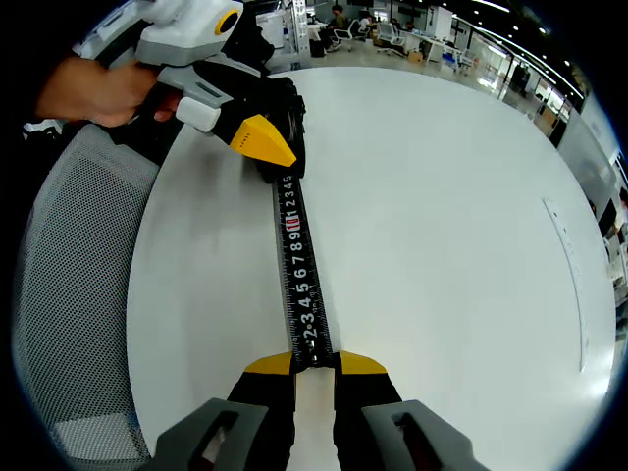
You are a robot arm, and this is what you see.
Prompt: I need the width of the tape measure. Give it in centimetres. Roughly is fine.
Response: ~2 cm

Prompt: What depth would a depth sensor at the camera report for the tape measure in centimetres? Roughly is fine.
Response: ~12 cm

